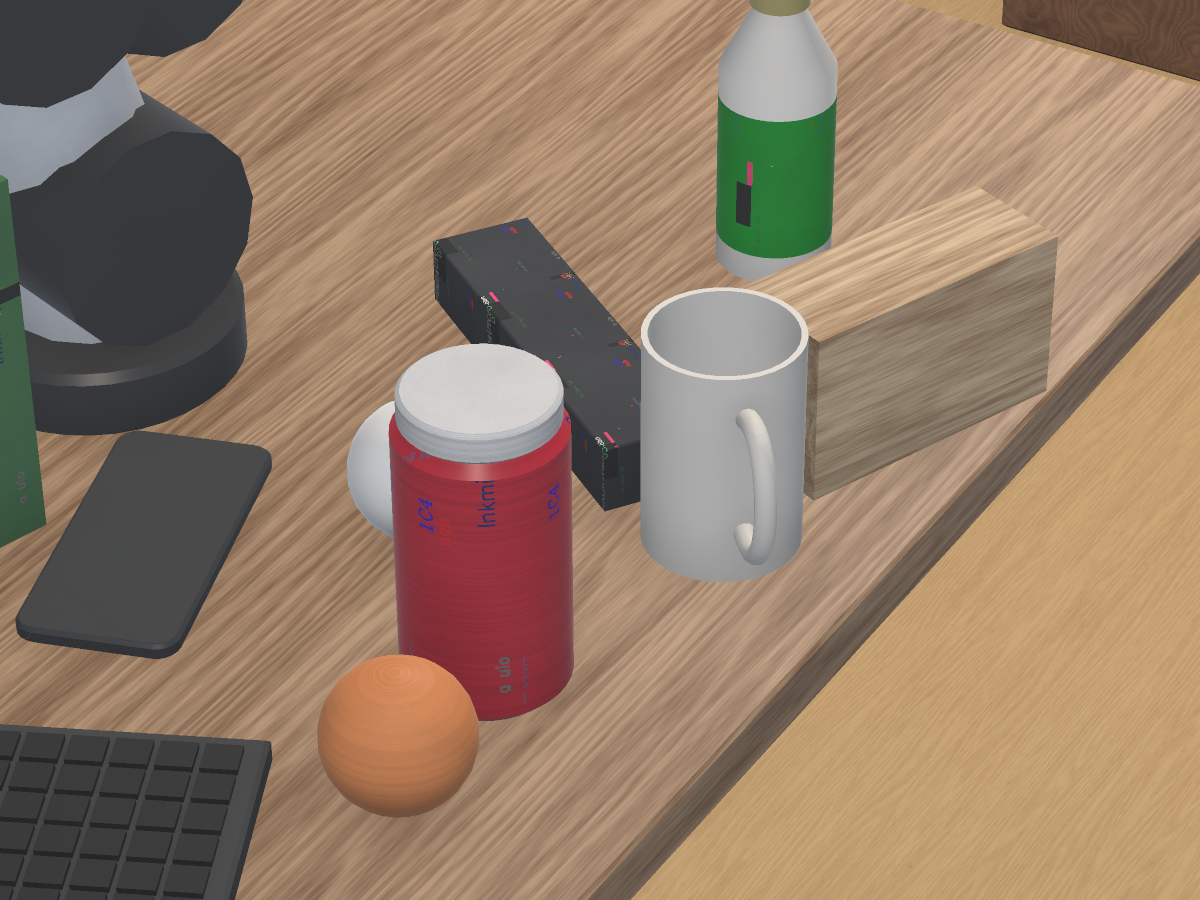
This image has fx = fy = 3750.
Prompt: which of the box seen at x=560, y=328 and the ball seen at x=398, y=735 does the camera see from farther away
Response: The box.

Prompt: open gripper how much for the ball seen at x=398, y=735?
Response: 7 centimetres.

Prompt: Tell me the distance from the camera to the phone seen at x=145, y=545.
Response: 169 centimetres.

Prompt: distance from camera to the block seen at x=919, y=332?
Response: 172 centimetres.

